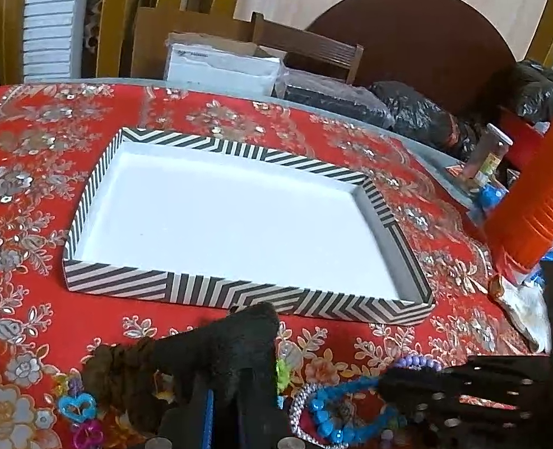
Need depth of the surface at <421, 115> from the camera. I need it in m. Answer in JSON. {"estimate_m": 0.991}
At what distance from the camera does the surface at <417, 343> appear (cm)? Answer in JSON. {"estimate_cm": 31.0}
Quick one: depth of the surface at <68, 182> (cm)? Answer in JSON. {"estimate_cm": 32.8}
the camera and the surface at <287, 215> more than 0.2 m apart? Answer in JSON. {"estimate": true}
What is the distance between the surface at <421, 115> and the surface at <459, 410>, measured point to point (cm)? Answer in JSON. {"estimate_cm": 101.1}
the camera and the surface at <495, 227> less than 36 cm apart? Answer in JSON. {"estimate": false}
